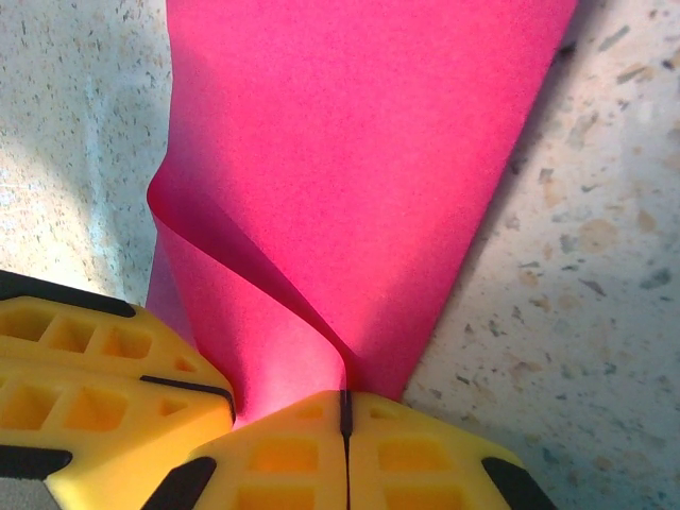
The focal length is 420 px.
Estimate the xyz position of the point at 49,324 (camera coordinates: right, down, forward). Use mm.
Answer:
(-73, 16, 103)

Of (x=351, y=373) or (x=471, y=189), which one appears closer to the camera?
(x=471, y=189)

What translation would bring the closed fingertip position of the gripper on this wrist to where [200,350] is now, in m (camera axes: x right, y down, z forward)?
(-0.041, -0.009, 0.023)

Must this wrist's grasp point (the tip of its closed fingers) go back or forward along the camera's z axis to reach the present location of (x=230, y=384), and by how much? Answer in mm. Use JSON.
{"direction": "forward", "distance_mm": 19}

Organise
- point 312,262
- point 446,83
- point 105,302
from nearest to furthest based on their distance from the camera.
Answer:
point 446,83
point 312,262
point 105,302

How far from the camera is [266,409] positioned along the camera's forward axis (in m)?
0.108

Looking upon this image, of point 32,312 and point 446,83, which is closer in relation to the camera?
point 446,83

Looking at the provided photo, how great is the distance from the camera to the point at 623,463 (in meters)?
0.061

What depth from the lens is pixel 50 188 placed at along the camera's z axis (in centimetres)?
19.6

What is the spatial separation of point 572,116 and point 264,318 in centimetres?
7.5

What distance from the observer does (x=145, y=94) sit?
0.125m

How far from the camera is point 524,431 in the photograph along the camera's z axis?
70mm

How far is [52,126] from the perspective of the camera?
179 millimetres

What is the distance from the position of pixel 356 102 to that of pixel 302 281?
3.9 cm

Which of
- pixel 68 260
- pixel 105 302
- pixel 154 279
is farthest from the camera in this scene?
pixel 68 260

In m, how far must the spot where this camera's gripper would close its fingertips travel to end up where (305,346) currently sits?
0.018

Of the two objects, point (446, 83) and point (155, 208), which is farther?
point (155, 208)

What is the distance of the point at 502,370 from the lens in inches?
2.78

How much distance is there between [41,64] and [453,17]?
0.607 feet

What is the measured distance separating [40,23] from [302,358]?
17.4cm

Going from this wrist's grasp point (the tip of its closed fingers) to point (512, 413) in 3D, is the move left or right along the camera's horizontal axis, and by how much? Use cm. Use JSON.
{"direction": "right", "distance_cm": 2.8}

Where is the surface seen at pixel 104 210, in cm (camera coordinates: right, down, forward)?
(-9.3, -1.9, 16.1)

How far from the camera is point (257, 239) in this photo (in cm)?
9.9

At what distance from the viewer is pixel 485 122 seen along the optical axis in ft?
0.205

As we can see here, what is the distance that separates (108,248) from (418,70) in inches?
5.83

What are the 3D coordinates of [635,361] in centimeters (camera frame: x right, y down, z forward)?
(4.1, 1.4, 5.8)

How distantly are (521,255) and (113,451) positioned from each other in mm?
84
